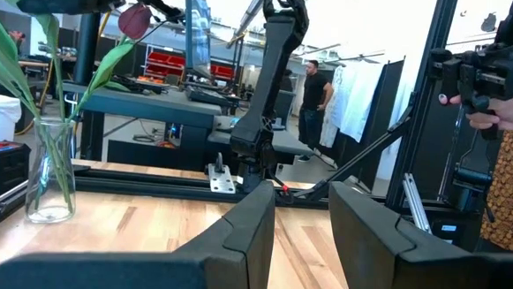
[request] For a student exercise: find the displacement, in the gripper frame, from the fingertips to the leaf near [8, 50].
[reply] Estimate: 33.3 centimeters to the left, 4.3 centimeters up and 25.9 centimeters forward.
